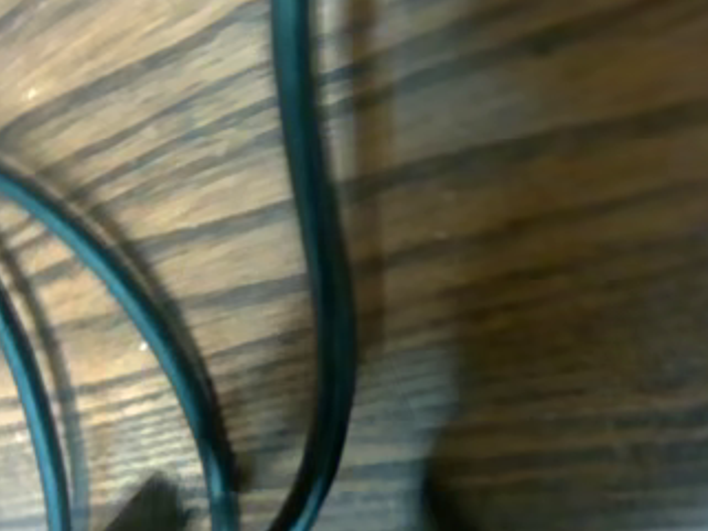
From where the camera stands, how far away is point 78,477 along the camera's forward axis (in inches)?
4.90

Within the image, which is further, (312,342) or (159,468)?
(159,468)

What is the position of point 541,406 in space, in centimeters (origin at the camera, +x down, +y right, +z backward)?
(1.7, 2.2, -8.7)

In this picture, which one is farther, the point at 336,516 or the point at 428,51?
the point at 336,516

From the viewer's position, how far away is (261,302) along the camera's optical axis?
0.096 m

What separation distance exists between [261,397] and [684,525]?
5.5 cm

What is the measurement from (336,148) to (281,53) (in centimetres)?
1.3

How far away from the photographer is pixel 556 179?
0.076 metres

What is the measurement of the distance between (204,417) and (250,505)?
17 millimetres

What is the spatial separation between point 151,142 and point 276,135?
19mm

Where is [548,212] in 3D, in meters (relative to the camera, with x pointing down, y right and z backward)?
(-0.006, 0.021, -0.078)

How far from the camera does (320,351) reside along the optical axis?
95 mm

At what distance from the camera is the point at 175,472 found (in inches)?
4.52

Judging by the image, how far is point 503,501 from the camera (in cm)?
9.4

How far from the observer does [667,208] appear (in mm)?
74

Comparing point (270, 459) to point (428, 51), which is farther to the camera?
point (270, 459)

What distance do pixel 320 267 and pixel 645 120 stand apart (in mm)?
41

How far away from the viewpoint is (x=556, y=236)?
7.9cm

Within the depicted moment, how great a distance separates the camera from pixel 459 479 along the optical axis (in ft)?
0.312

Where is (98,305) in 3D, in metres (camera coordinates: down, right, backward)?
(0.006, -0.039, -0.107)

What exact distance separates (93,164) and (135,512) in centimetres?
4.7
